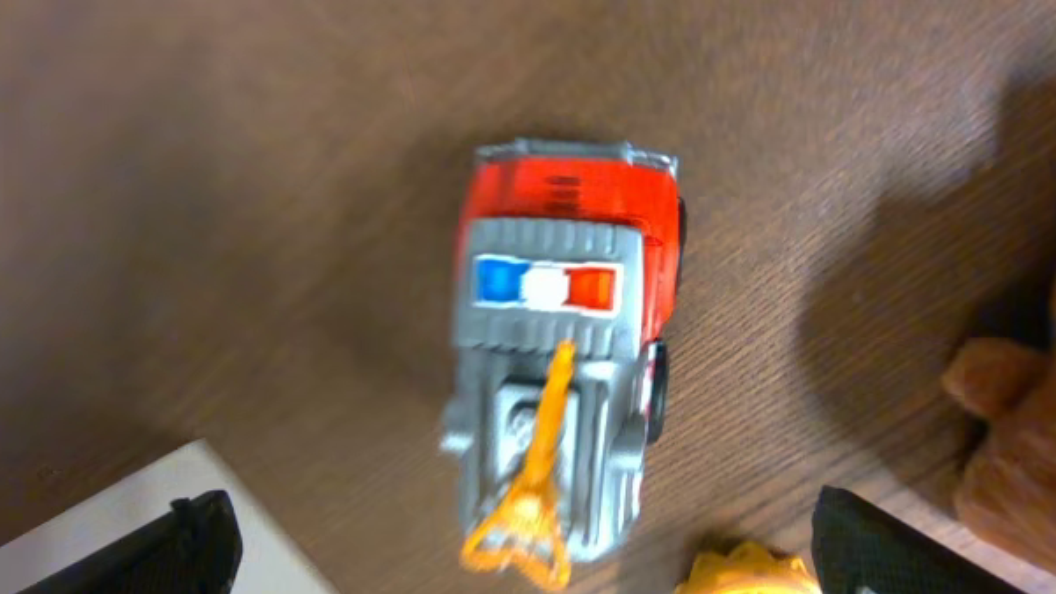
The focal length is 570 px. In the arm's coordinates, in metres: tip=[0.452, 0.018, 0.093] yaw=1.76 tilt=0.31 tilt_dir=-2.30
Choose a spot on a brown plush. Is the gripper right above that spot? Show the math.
Brown plush: at (1012, 383)
Going straight down, the gripper lands at: (529, 466)
Gap right in the picture ≈ 0.123 m
Gap up in the picture ≈ 0.005 m
Picture right, in the arm's axes = (cos(yaw), sin(yaw)) = (cos(1.76), sin(1.76)) = (-0.188, 0.982)
Picture up, in the arm's axes = (-sin(yaw), cos(yaw)) = (-0.982, -0.188)
Move = gap right × picture right + gap up × picture up = 0.123 × (-0.188, 0.982) + 0.005 × (-0.982, -0.188) = (-0.028, 0.120) m
Target = tip + move = (0.452, 0.018) + (-0.028, 0.120) = (0.424, 0.138) m
Distance to move = √((-0.028)² + 0.120²) = 0.123 m
Lined up (within 0.02 m)? 0.123 ≥ 0.02, so no
